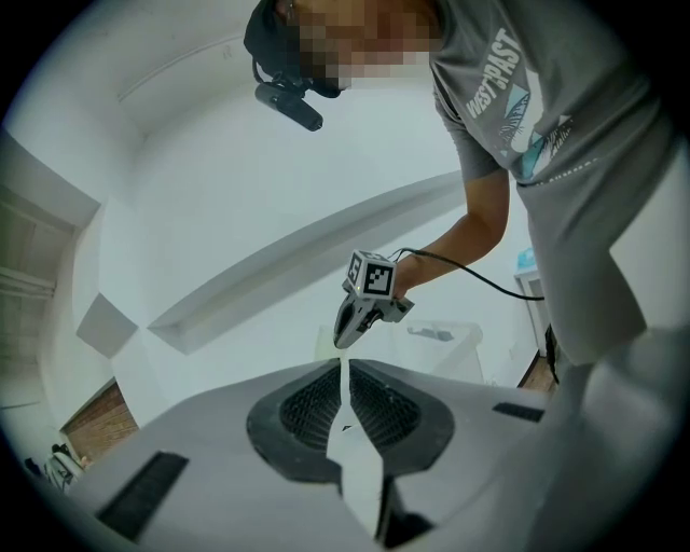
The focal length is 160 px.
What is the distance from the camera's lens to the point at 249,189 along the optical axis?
49.4 cm

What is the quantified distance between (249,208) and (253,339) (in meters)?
0.496

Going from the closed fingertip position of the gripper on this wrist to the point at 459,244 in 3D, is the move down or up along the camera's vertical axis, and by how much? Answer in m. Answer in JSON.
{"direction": "up", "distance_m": 0.124}

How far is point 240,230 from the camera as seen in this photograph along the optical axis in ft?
1.561

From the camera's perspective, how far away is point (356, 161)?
57.5 cm

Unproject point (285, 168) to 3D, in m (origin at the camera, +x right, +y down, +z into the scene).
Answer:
(-0.224, -0.407, 0.520)

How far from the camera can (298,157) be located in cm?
53.6

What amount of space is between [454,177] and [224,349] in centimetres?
143.5

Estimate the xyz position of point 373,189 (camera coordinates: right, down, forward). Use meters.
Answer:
(0.108, -0.337, 0.570)

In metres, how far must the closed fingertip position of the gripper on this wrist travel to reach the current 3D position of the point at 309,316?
0.544

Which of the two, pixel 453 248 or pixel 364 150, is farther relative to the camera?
pixel 364 150

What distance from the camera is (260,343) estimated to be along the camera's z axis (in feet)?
1.919

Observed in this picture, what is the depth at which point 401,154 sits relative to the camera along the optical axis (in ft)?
2.047

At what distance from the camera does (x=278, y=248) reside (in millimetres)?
576

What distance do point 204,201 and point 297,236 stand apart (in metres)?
0.401

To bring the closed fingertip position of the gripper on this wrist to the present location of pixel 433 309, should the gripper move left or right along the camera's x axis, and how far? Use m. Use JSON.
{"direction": "right", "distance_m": 0.389}

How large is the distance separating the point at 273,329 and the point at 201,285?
12.32 inches

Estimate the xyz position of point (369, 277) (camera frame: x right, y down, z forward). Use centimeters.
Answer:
(4.2, 0.0, 28.1)

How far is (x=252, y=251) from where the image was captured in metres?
0.478

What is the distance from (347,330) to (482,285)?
83.4cm

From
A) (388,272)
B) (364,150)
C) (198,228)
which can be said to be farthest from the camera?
(364,150)

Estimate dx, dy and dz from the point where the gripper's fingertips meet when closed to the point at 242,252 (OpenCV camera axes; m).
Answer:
(-0.340, -0.133, 0.360)

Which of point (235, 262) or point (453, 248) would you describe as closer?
point (453, 248)

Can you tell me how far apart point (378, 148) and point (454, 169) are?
436 millimetres

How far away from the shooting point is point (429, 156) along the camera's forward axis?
66.0 cm

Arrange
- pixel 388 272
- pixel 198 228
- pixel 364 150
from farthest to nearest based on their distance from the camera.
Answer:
pixel 364 150 → pixel 198 228 → pixel 388 272

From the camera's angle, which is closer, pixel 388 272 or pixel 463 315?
pixel 388 272
